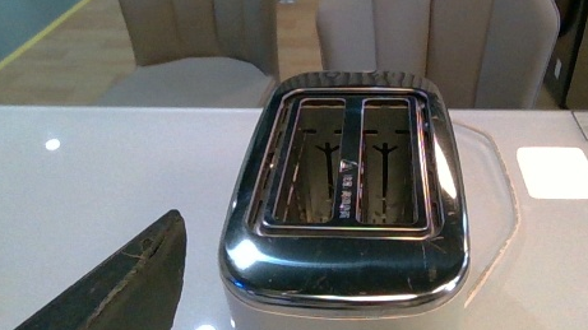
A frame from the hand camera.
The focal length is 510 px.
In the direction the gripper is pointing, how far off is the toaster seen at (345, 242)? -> ~0.143 m.
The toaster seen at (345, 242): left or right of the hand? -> Left.
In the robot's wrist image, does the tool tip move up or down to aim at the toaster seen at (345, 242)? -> Down.
